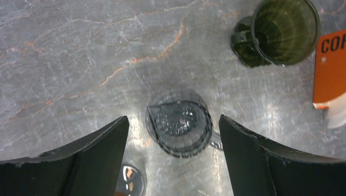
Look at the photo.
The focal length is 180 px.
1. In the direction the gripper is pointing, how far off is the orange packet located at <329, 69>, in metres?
0.154 metres ahead.
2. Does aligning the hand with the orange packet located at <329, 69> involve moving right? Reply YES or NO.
YES
